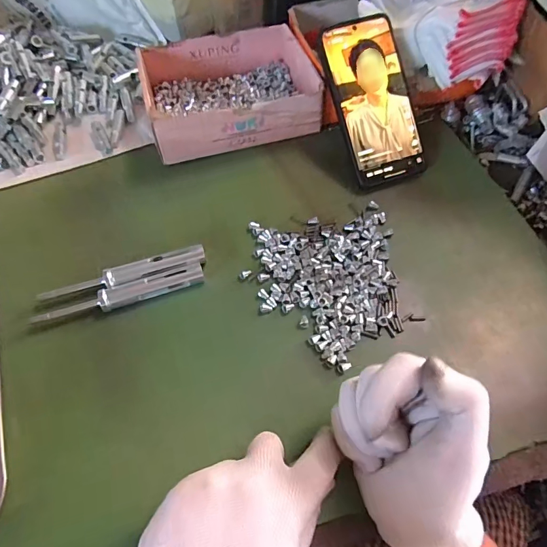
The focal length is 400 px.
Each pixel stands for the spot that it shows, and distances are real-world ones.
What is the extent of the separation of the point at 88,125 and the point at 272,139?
213 mm

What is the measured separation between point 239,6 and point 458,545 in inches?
20.97

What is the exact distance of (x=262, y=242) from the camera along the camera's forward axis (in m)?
0.38

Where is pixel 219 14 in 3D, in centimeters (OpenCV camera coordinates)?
(-6.2, -29.9, 46.6)

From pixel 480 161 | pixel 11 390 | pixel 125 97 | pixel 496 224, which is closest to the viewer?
pixel 11 390

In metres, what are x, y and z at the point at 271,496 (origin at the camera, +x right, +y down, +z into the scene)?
(-0.001, 0.120, 0.218)

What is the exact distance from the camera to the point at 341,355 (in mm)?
321

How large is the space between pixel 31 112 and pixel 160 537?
45.8 centimetres

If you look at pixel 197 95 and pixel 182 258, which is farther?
pixel 197 95

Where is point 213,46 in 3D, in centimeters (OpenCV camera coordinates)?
(-6.8, -26.0, 46.0)

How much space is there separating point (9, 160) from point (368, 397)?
42.5cm

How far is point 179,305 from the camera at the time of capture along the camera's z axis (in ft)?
1.15

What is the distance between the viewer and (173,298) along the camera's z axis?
351 mm

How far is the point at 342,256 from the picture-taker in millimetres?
364

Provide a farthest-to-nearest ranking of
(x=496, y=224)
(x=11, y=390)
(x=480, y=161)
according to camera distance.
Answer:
(x=480, y=161), (x=496, y=224), (x=11, y=390)

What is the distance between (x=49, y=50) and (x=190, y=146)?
0.24m

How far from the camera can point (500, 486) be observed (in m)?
0.29

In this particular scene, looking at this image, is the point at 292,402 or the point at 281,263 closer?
the point at 292,402

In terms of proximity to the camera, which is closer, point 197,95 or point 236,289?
point 236,289

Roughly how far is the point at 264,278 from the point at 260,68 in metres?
0.29

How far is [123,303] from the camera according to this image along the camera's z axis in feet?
1.11

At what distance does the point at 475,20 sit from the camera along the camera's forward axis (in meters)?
0.36

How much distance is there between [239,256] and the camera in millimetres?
371
